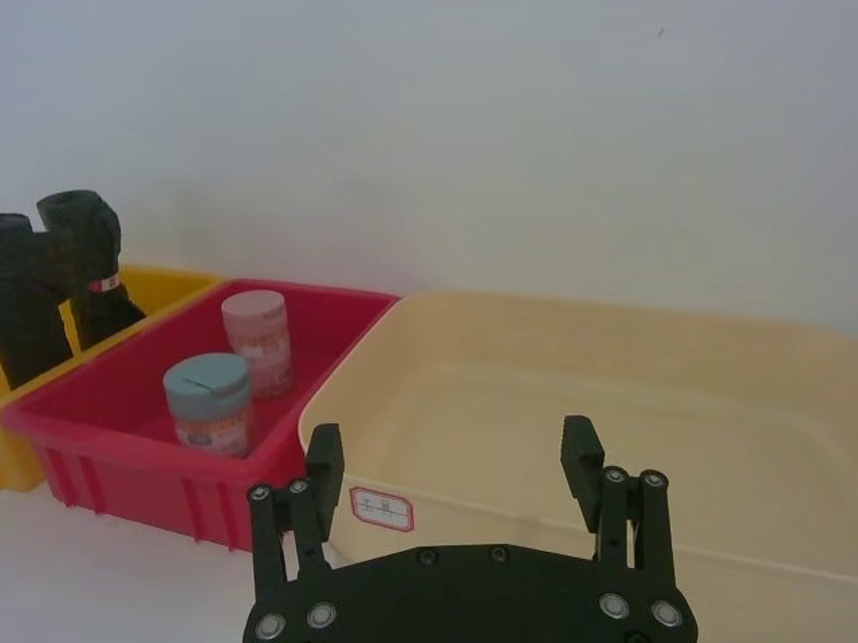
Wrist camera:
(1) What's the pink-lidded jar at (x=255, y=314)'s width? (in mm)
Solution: 44 mm
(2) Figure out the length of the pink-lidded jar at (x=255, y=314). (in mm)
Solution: 87 mm
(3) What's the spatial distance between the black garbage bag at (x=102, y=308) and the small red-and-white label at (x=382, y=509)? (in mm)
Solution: 333 mm
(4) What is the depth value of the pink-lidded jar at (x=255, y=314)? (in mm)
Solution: 404 mm
